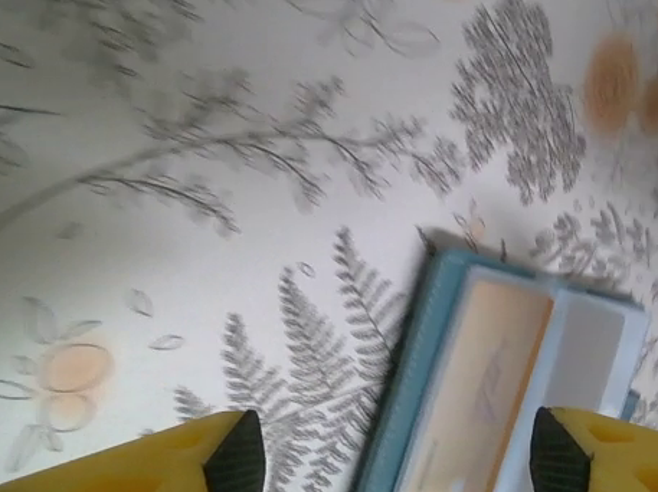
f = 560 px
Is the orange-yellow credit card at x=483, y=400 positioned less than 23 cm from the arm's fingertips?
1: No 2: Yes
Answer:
2
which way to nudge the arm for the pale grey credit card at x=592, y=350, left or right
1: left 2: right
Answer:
2
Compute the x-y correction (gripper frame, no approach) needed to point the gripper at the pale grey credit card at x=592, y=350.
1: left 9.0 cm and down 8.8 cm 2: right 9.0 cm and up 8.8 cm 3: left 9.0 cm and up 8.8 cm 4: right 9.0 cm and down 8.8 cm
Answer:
4
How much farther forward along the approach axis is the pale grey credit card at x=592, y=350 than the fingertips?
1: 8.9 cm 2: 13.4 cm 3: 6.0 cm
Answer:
2
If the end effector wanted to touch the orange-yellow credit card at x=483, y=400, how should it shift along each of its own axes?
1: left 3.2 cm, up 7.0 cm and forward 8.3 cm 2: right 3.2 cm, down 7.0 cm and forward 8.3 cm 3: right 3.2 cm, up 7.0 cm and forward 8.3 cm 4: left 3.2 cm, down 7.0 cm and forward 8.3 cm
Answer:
2
